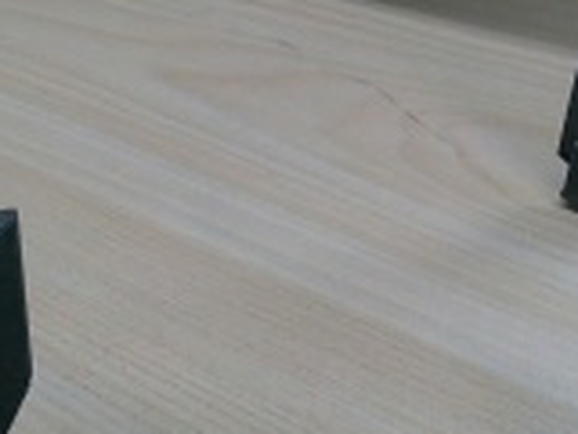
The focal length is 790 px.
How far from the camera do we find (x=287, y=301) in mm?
98

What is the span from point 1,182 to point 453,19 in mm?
86

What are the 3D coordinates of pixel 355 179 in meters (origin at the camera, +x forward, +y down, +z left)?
(0.114, -0.006, -0.010)

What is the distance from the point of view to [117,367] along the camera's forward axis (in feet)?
0.299

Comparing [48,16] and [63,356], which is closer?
[63,356]

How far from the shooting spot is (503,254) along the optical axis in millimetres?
102

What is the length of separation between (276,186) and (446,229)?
0.082ft

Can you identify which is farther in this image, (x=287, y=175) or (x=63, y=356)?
(x=287, y=175)

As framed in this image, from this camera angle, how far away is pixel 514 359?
0.296 feet

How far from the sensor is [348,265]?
102mm

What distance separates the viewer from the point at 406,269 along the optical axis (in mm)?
101

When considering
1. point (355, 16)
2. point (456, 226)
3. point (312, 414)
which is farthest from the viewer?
point (355, 16)

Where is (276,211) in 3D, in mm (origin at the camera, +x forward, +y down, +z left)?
(110, -1, 2)

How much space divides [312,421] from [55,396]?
0.096 feet

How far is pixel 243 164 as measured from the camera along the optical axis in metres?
0.118

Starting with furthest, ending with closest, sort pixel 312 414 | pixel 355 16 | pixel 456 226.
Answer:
pixel 355 16
pixel 456 226
pixel 312 414

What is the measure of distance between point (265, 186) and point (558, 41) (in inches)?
2.51

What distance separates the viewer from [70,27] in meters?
0.152

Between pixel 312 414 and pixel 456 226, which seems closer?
pixel 312 414

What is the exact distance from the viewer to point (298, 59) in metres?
0.140

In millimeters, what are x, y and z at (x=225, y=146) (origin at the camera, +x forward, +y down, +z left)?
(121, -11, 10)

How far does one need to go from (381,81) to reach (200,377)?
0.065 meters

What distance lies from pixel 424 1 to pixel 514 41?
0.071 feet
